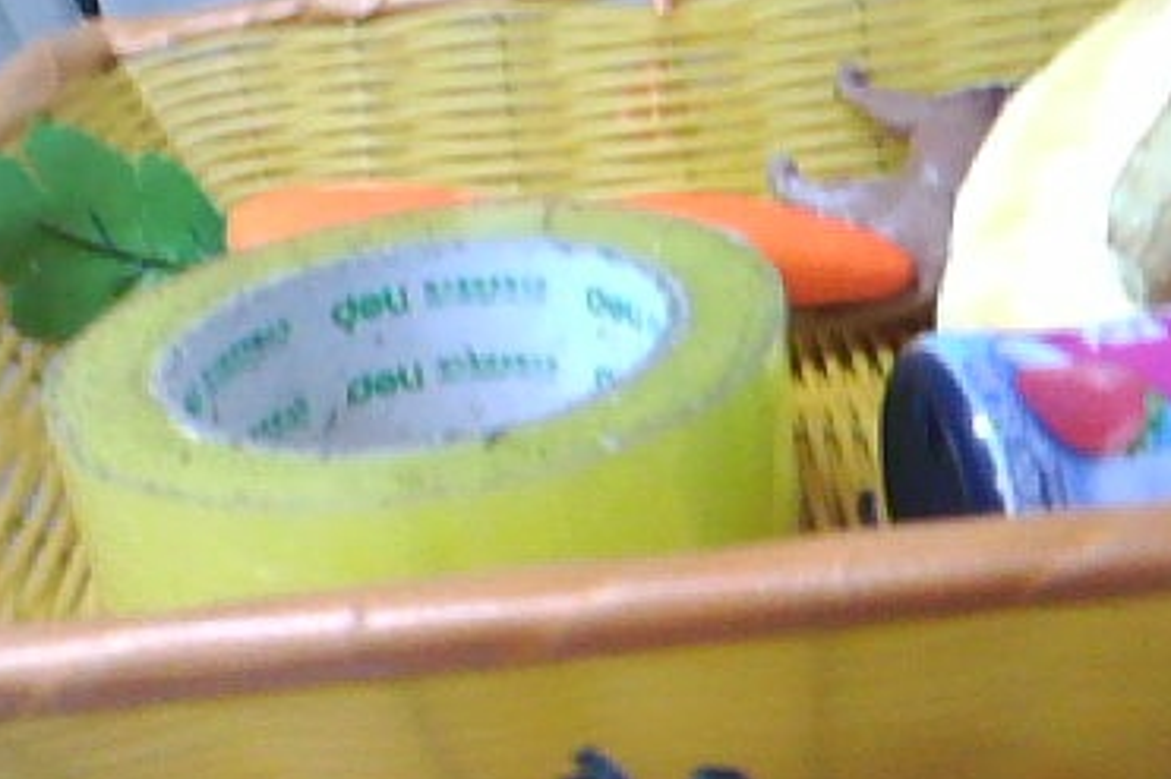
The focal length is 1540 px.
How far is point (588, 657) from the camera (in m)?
0.154
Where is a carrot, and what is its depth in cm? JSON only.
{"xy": [834, 260], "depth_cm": 32.0}
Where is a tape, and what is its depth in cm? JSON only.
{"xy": [519, 383], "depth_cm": 28.1}
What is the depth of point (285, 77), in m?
0.399
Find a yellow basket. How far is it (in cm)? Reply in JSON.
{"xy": [976, 717], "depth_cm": 16.8}
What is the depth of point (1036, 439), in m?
0.203
